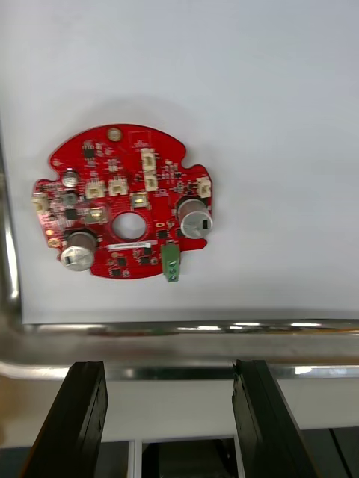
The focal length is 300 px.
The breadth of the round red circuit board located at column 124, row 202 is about 9.2 cm.
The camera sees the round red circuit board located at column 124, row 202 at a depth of 15.1 cm.
